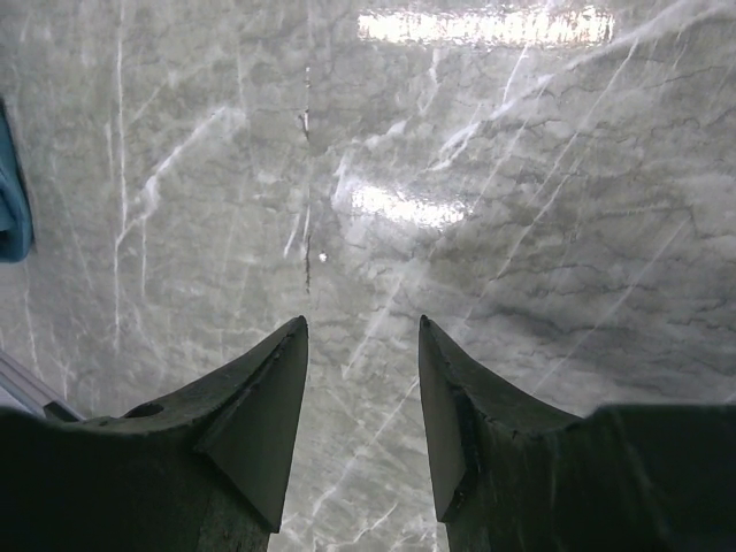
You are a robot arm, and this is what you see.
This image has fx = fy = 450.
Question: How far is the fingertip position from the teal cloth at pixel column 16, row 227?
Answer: About 35.0 cm straight-line.

